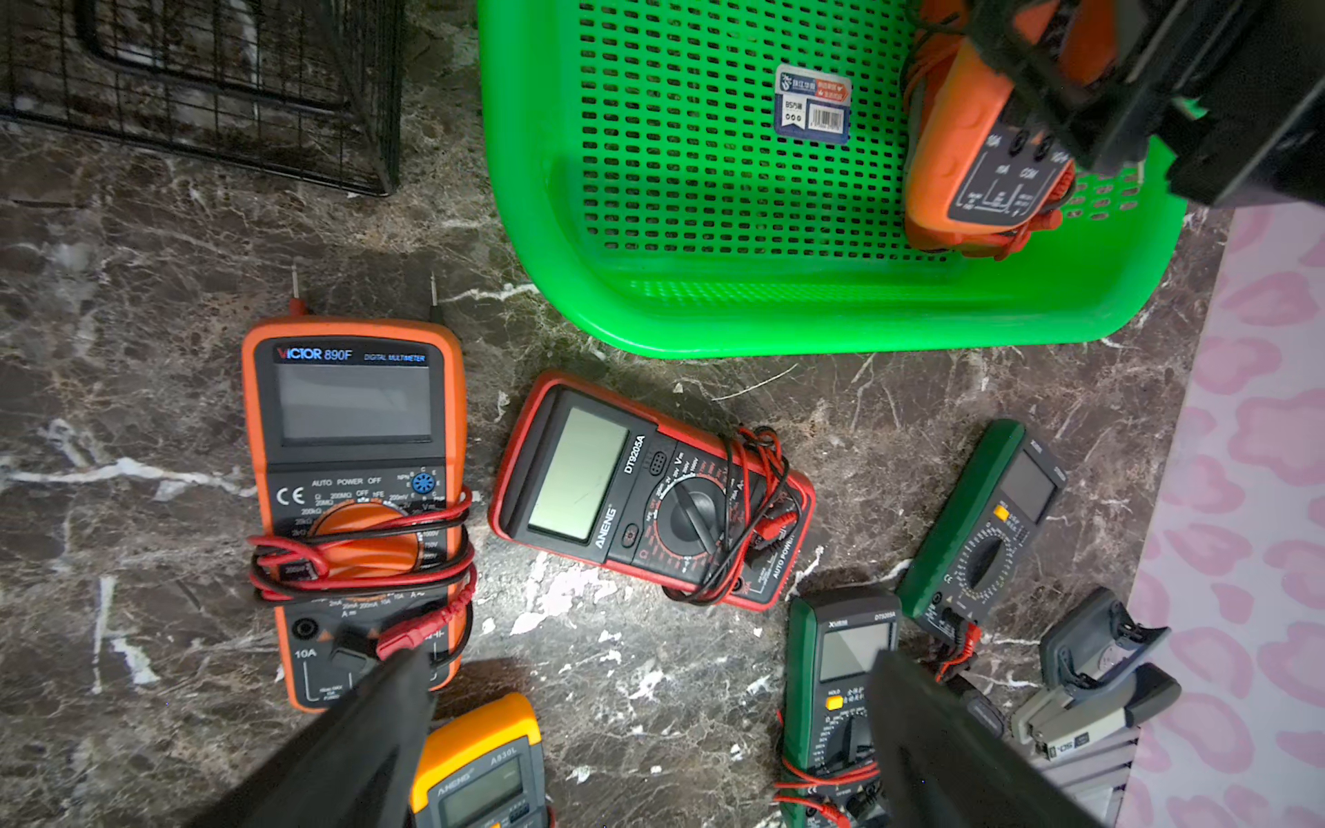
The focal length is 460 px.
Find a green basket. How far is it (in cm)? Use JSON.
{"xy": [706, 237], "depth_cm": 26.9}
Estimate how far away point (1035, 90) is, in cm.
16.0
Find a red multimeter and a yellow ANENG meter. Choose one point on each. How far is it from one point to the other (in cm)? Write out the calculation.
Red multimeter: at (623, 490), depth ≈ 24.7 cm
Yellow ANENG meter: at (480, 766), depth ≈ 24.3 cm
Offset across the image ≈ 15.4 cm
Depth offset = 24.7 − 24.3 = 0.4 cm
Distance = √(offset across the image² + depth offset²) = √(15.4² + 0.4²) = 15.4 cm
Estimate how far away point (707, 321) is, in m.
0.180
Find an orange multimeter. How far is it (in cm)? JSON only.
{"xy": [361, 567], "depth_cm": 19.8}
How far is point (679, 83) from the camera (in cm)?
24.5
